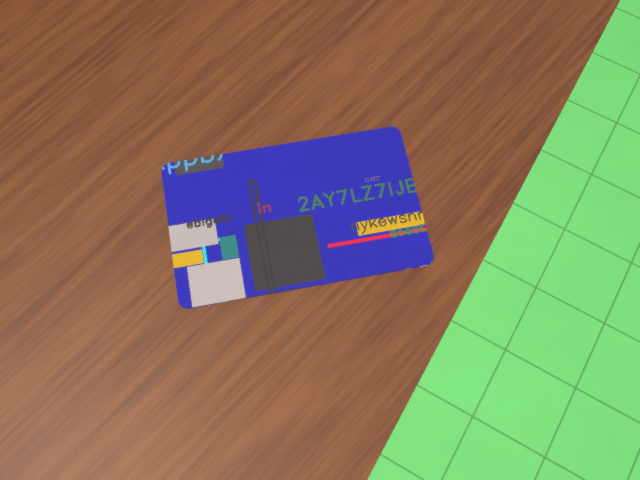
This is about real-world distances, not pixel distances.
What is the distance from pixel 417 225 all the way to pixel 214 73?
9.5 cm

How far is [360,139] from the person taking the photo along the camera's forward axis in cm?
26.4

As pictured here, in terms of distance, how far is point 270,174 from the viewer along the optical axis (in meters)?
0.258

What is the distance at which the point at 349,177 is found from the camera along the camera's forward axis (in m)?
0.258

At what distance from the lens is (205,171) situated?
25.8cm

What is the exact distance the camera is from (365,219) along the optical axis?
252mm

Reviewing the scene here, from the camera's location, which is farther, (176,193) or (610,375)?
(176,193)

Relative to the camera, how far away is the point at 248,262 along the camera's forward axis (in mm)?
246

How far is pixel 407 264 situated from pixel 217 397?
75mm

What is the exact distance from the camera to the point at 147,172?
10.19 inches

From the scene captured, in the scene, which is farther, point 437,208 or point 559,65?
point 559,65

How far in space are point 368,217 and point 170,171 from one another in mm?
71

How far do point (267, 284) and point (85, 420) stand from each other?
0.070m

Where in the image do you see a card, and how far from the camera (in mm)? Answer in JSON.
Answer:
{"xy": [293, 217], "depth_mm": 252}

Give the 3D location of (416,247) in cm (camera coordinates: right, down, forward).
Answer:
(3.3, 0.3, 24.9)

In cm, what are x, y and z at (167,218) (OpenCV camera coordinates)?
(-5.2, -0.7, 25.1)

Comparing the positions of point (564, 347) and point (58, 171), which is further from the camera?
point (58, 171)

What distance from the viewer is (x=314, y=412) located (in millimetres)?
229
